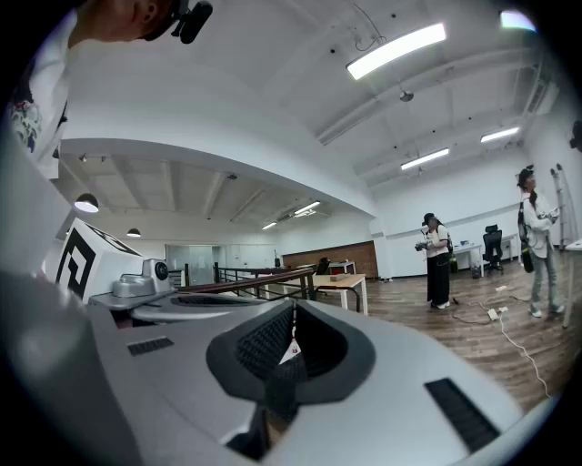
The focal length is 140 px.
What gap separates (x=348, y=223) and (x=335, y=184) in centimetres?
313.9

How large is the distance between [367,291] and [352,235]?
93.36 inches

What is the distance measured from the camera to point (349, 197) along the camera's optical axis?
9.387 ft

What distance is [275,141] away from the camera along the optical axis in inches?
64.36

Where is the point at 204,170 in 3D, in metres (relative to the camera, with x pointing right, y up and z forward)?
(-2.512, 1.836, 3.291)

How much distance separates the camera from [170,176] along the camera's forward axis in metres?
3.109

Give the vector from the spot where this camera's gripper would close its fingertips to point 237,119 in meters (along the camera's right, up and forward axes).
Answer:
(-0.649, 1.435, 1.183)

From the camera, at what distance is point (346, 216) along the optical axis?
17.437ft

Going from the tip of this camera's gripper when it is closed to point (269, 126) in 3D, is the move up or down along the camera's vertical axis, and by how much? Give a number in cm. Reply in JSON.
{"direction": "up", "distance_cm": 159.5}

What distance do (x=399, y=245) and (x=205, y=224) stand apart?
8.169m

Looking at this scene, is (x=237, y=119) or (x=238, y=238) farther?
(x=238, y=238)

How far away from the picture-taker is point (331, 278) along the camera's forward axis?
1.976 m

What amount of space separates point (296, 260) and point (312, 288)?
18.795 ft

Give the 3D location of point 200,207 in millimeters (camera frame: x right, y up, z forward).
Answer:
(-4110, 1221, 5393)

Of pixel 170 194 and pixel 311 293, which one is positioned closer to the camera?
pixel 311 293

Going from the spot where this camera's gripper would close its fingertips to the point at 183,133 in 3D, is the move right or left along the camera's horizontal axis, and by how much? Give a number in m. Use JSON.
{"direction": "left", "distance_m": 0.992}

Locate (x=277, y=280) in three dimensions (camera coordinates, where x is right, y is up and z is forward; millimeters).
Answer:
(-151, -459, 1341)

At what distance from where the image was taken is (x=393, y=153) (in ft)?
9.060

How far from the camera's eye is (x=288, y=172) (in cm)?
168.6

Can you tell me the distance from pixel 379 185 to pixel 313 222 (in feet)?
11.094

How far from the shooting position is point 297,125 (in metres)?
2.113

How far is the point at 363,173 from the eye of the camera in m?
3.447

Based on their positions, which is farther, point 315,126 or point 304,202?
point 304,202

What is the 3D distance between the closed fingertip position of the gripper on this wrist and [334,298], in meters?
3.757

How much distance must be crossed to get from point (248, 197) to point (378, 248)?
5.079 meters

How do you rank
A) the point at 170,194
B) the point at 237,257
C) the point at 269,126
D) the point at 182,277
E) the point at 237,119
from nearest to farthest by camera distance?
the point at 237,119
the point at 269,126
the point at 170,194
the point at 182,277
the point at 237,257

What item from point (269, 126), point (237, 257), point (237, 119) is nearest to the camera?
point (237, 119)
